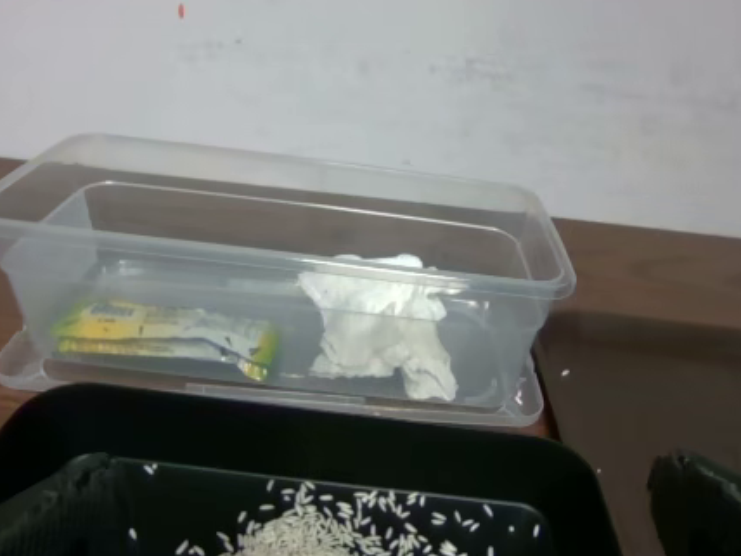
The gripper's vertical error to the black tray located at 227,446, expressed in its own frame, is 13 centimetres down.
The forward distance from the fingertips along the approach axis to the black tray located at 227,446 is 15 centimetres.
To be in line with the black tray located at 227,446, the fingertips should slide 8 centimetres left.
